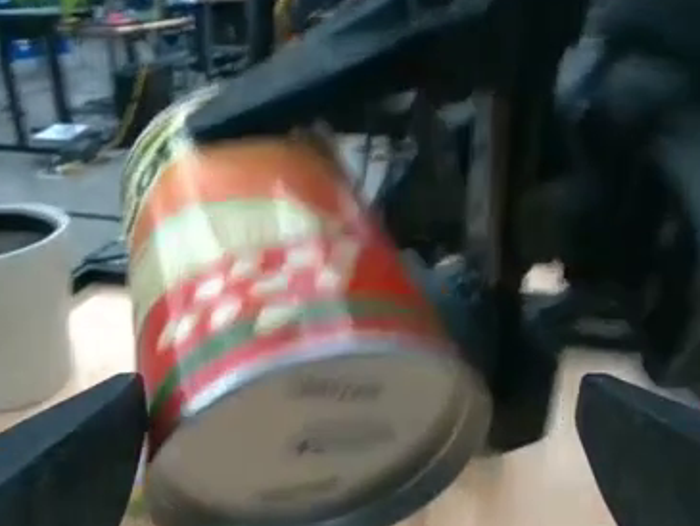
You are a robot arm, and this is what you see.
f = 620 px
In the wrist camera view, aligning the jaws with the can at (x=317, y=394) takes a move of 0.9 centimeters left and 0.4 centimeters up.
